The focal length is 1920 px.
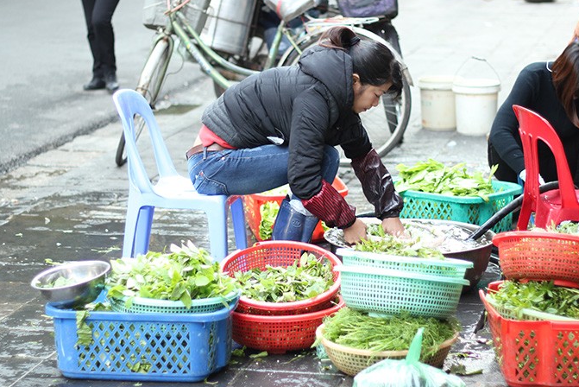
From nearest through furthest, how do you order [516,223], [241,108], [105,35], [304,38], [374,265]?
[374,265], [241,108], [516,223], [304,38], [105,35]

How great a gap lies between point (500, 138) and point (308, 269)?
2.27m

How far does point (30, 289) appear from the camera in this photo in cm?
994

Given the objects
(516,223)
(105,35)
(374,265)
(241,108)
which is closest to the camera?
(374,265)

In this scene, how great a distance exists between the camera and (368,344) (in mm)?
7396

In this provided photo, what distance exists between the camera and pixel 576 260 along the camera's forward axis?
24.2 ft

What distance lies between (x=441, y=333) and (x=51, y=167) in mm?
7898

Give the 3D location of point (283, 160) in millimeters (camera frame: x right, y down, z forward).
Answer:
(-29, -162, 9378)

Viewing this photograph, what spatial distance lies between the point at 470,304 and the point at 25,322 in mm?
2124

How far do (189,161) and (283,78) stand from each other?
3.00 feet

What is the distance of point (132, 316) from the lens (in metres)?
7.60

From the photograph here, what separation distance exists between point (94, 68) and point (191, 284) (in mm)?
12130

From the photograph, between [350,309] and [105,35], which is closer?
[350,309]

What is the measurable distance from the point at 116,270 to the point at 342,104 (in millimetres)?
1370

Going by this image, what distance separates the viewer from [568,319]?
23.7 ft

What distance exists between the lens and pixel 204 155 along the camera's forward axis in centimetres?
948

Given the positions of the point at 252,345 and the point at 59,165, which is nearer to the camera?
the point at 252,345

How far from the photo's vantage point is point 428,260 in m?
7.39

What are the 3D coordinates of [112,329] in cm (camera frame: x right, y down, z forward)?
(-71, 54, 771)

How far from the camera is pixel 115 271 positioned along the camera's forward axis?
800cm

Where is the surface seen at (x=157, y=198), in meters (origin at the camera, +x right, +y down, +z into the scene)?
(-0.67, 0.02, 9.71)

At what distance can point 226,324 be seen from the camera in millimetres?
7901

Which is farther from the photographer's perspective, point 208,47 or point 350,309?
point 208,47
